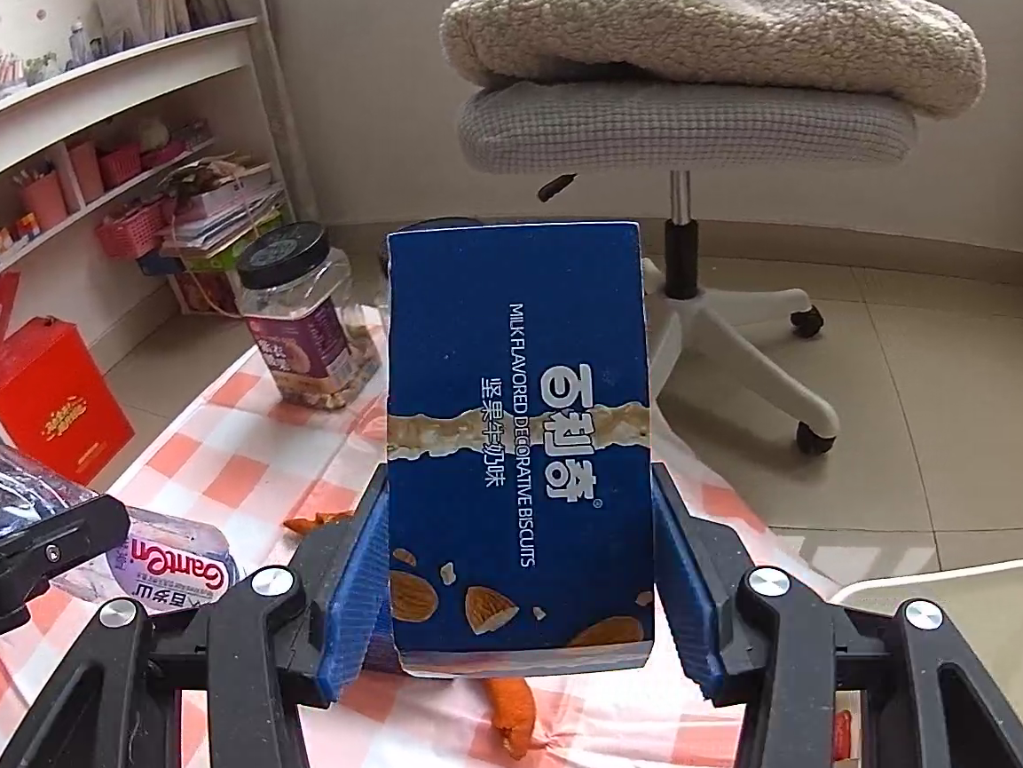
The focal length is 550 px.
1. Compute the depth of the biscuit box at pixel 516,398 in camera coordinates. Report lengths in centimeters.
The depth is 10.8 cm.
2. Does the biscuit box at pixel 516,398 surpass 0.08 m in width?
No.
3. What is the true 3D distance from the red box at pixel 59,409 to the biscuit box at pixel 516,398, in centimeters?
113.3 cm
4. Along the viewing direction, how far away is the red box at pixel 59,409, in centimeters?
77.4 cm or so.
